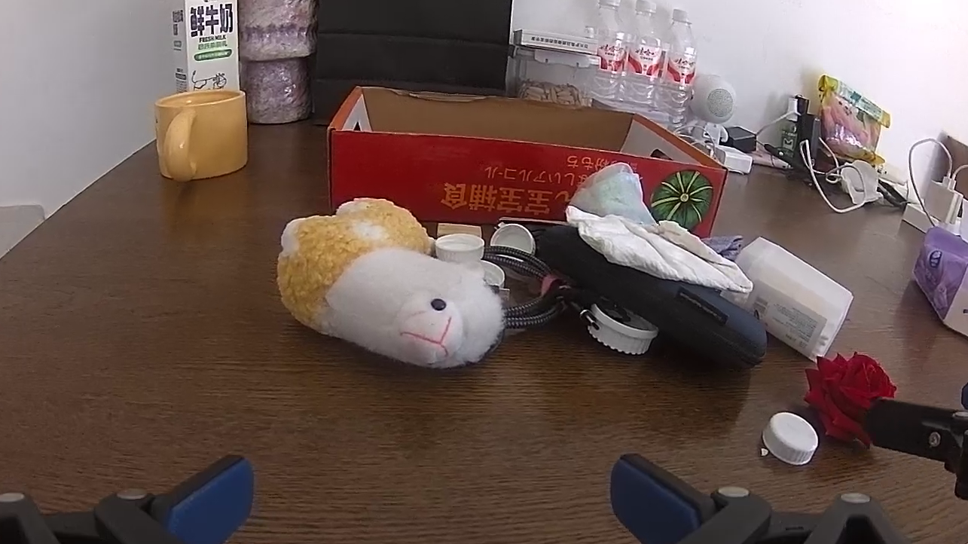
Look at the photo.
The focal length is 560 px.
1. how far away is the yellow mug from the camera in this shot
Roughly 47.7cm.
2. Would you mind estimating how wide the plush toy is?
Roughly 11.4cm.
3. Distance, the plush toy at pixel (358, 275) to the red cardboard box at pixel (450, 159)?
Roughly 18.5cm.
